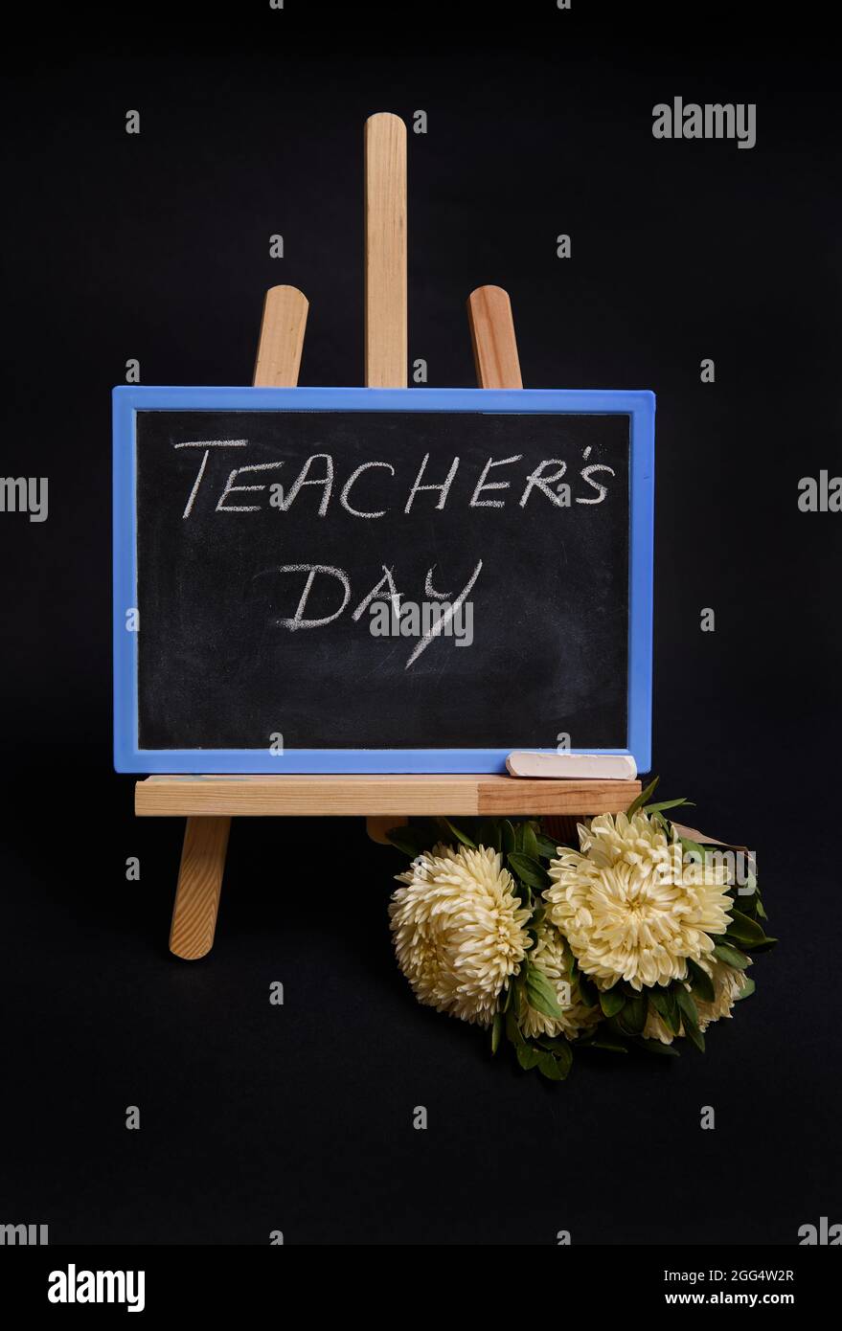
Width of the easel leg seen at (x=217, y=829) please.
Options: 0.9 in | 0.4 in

0.9 in

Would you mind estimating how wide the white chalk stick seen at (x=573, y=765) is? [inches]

0.6 in

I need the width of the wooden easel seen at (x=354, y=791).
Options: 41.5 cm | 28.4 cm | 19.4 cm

28.4 cm

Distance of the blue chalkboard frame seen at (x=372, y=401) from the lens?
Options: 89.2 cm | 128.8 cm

89.2 cm

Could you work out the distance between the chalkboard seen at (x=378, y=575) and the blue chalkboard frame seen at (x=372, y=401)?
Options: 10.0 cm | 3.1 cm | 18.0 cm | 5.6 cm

10.0 cm

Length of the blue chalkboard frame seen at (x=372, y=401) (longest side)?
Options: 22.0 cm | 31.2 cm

31.2 cm

